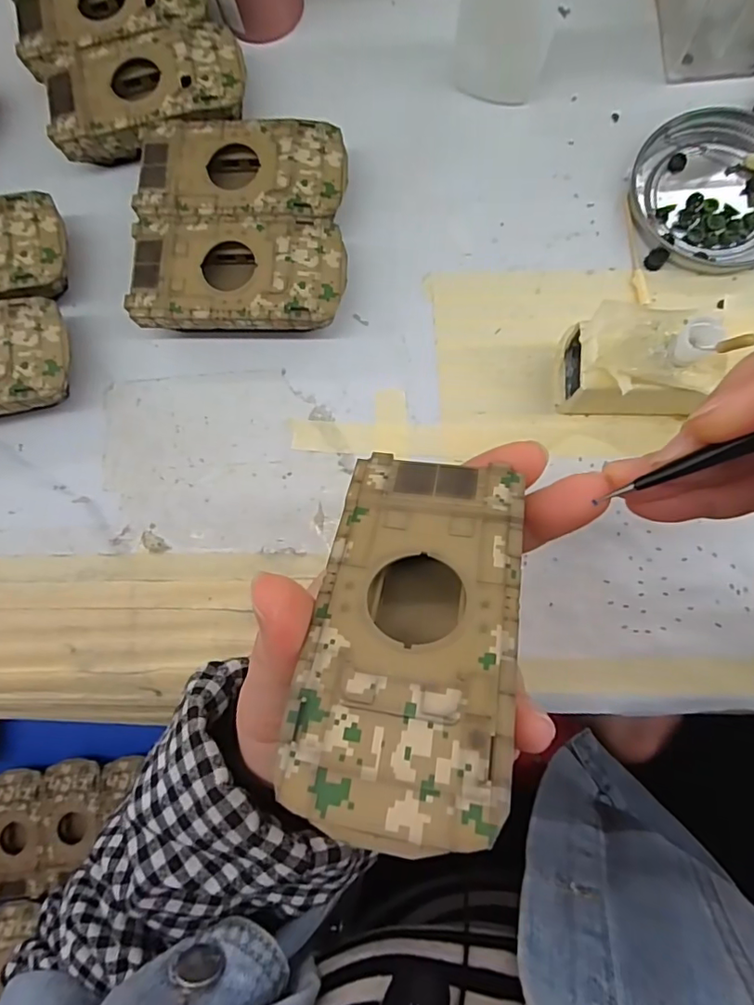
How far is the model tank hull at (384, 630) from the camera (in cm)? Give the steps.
Edge pixels: (430, 462), (384, 853)
Actual span ≈ 10.1 cm
Span in pixels = √((430 - 384)² + (853 - 462)²) = 394 px
Focal length ≈ 530 px
Depth = focal length × actual span / span in pixels = 530 × 10.1 / 394 = 13.6 cm
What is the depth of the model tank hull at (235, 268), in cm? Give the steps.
Edge pixels: (131, 273), (346, 275)
Actual span ≈ 10.2 cm
Span in pixels = √((346 - 131)² + (275 - 273)²) = 215 px
Depth = focal length × actual span / span in pixels = 530 × 10.2 / 215 = 25.1 cm
